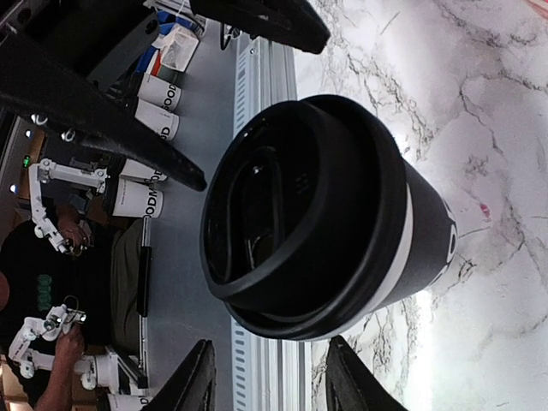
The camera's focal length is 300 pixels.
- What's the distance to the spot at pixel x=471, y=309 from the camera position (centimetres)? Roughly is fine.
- Approx. 13 cm.
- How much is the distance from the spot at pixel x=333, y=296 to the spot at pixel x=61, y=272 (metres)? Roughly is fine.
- Approx. 1.03 m.
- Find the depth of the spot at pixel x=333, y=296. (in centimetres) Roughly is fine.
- Approx. 7 cm.
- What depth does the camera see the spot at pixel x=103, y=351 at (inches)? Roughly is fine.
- Approx. 32 in.
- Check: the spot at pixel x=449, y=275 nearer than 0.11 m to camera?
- No.
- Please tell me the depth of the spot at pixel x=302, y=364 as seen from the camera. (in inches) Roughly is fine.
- Approx. 9 in.
